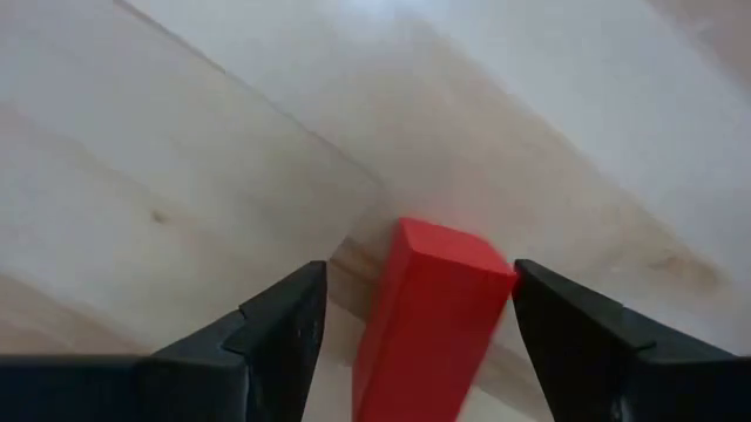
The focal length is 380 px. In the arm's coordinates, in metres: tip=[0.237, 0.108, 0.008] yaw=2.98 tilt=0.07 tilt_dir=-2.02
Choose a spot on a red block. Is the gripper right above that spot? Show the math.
Red block: at (428, 311)
Spot straight below the gripper: (420, 279)
Offset right in the image ≈ 0.000 m
Offset up in the image ≈ -0.003 m
Image right, in the arm's axes = (cos(yaw), sin(yaw)) = (cos(2.98), sin(2.98)) = (-0.987, 0.161)
Image up, in the arm's axes = (-sin(yaw), cos(yaw)) = (-0.161, -0.987)
Move = offset right × image right + offset up × image up = 0.000 × (-0.987, 0.161) + (-0.003) × (-0.161, -0.987) = (0.000, 0.003) m
Target = tip + move = (0.237, 0.108) + (0.000, 0.003) = (0.237, 0.111) m
Distance to move = √(0.000² + 0.003²) = 0.003 m
Lined up (within 0.02 m)? 0.003 < 0.02, so yes
